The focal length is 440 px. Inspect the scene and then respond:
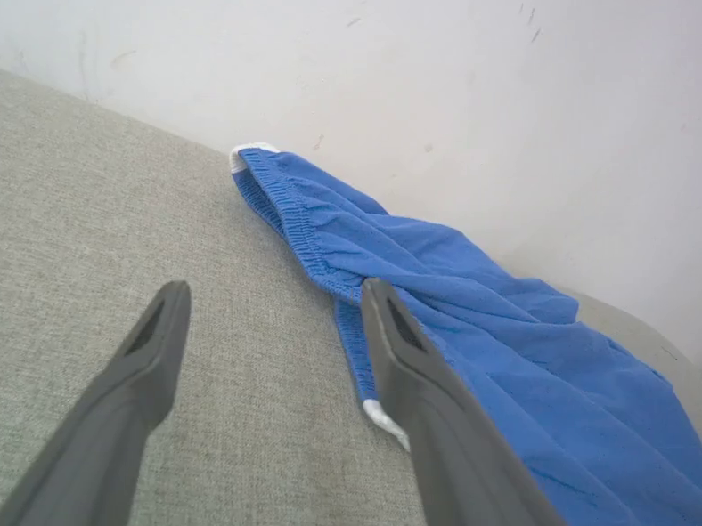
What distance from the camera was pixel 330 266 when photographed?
0.24 metres

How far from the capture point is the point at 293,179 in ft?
0.88

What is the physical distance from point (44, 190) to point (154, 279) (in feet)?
0.26

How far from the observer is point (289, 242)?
243mm

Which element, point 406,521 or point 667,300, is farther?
point 667,300

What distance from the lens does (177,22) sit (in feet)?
1.31

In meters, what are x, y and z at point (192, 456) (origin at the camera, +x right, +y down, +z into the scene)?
(-0.056, 0.068, 0.153)

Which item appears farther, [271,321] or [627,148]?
[627,148]

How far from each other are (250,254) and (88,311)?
0.10m

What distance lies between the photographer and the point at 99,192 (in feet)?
0.74

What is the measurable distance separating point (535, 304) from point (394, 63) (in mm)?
298

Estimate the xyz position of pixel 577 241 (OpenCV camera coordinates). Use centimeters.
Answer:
(32.8, -3.2, 69.4)

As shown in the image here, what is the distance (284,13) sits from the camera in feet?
1.35

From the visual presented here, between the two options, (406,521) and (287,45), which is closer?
(406,521)

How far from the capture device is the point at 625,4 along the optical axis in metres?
0.47

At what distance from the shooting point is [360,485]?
18.3cm

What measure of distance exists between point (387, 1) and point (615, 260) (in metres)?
0.54
